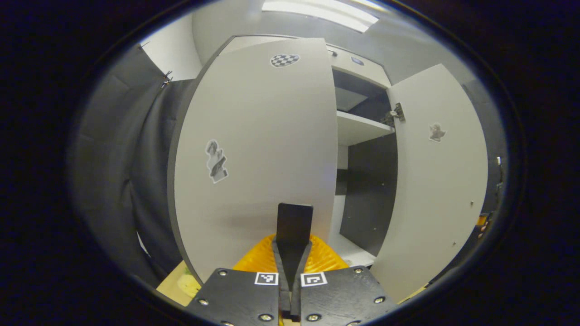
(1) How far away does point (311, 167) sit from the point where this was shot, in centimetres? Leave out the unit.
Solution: 18.0
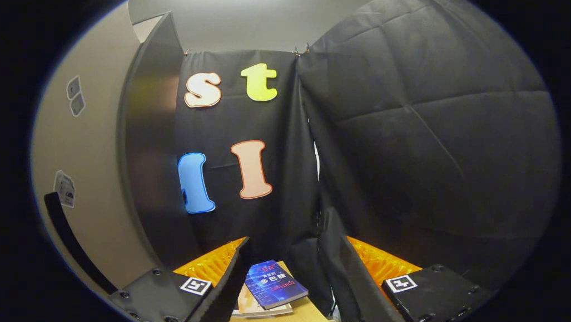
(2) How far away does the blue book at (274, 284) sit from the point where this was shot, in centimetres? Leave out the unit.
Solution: 48.7
